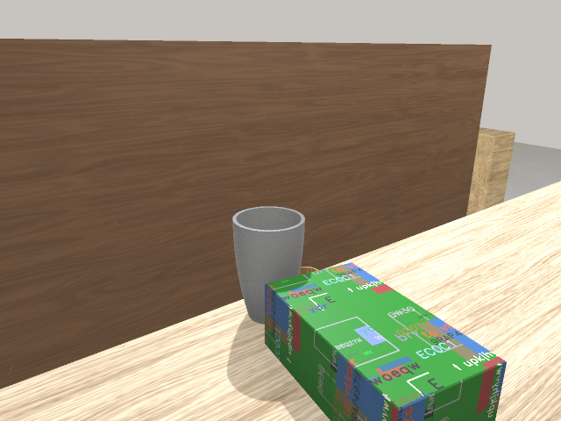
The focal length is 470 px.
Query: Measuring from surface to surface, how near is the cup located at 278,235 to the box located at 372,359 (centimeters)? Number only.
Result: 1.2
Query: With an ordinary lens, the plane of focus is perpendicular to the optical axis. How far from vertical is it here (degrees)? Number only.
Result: 19
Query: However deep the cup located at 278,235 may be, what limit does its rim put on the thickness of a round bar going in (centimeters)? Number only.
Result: 5.5
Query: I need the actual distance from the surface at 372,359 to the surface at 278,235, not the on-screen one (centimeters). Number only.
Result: 12.9
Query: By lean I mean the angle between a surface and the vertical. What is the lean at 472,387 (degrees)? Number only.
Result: 0
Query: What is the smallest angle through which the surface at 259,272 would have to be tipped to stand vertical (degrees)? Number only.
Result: 6
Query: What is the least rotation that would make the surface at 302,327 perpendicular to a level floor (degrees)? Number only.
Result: 1
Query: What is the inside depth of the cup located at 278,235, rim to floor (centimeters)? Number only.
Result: 8.8
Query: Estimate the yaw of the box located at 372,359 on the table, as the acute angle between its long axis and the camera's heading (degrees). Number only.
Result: 29
